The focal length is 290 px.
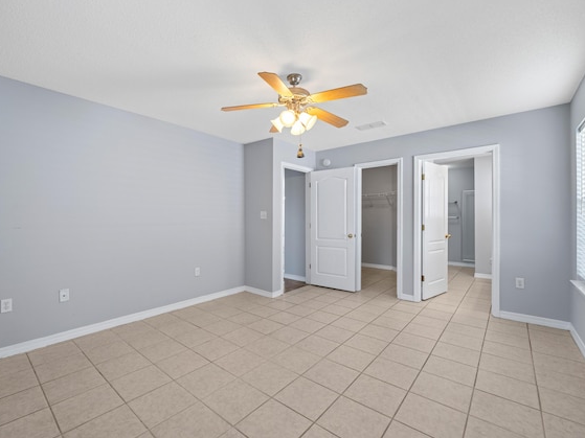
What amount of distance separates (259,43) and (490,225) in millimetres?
5638

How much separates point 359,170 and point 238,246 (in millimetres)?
2275

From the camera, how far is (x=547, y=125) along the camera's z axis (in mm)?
3242

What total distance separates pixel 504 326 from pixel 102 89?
15.8 feet

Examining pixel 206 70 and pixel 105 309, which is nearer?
pixel 206 70

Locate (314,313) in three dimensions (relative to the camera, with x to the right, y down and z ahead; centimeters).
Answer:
(27, 119, 362)

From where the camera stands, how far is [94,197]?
9.58ft

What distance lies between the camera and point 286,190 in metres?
5.75

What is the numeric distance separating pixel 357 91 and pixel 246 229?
3.05 meters

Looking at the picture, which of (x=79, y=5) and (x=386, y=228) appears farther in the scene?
(x=386, y=228)

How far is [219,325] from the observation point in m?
3.16

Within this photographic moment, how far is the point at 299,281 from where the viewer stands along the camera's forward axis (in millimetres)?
5347

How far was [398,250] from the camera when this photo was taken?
4.29 m

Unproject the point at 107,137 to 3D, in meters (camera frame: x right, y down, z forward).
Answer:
(-2.03, -0.89, 3.02)

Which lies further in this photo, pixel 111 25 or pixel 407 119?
pixel 407 119

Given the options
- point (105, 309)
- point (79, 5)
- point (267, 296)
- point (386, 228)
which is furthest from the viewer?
point (386, 228)

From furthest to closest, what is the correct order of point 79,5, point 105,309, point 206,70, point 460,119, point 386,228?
1. point 386,228
2. point 460,119
3. point 105,309
4. point 206,70
5. point 79,5

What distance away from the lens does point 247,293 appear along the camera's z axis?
4475 millimetres

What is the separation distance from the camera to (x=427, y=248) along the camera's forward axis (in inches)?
164

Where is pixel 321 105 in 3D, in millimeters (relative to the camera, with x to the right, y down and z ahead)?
(298, -1192, 3002)

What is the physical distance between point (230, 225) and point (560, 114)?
4.17 meters

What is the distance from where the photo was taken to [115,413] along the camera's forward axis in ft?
5.65

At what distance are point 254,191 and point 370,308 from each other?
238 centimetres
